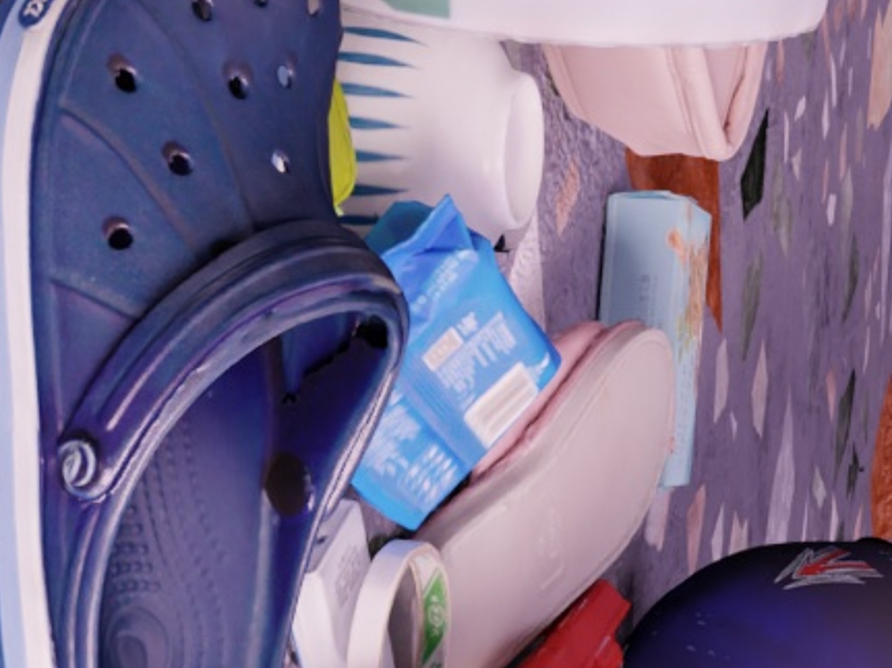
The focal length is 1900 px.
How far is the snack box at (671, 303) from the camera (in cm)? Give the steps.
Endpoints: (685, 195), (660, 489)
Physical span ~ 17.7 cm
Span in pixels = sqrt((685 - 660)**2 + (489 - 195)**2) = 295 px
Distance from the camera = focal length * physical span / span in pixels = 1900 * 17.7 / 295 = 114.0 cm
